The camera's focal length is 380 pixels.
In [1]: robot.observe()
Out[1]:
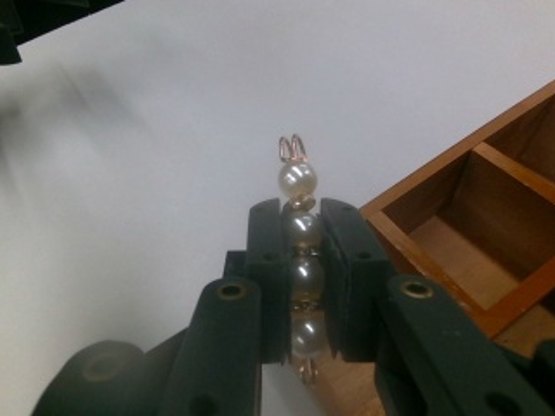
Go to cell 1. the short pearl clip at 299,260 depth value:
4 in
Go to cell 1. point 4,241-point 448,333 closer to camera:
Point 448,333
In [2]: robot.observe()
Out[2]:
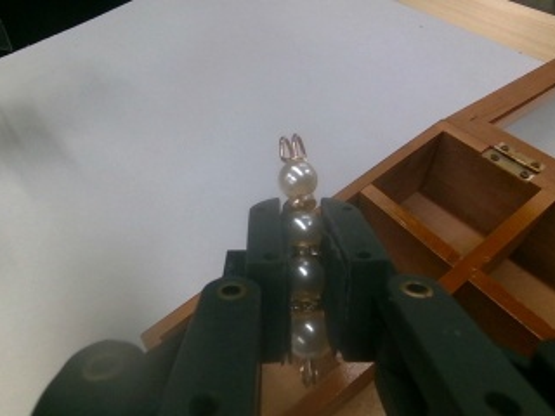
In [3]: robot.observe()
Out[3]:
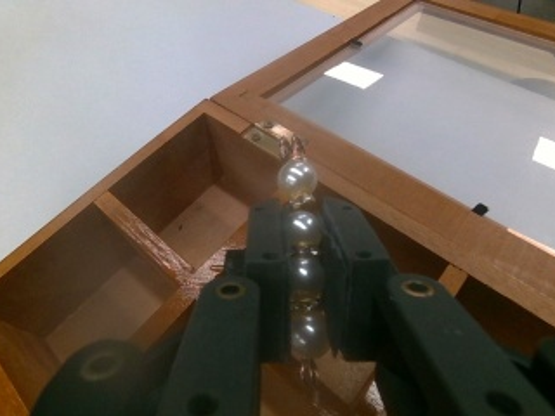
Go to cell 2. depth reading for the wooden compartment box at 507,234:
7 in
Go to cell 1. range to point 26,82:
15 in
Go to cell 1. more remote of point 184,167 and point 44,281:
Point 184,167
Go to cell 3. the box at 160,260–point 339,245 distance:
3 in
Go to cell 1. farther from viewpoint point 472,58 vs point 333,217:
Point 472,58
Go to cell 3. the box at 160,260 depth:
5 in
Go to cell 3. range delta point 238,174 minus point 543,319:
3 in
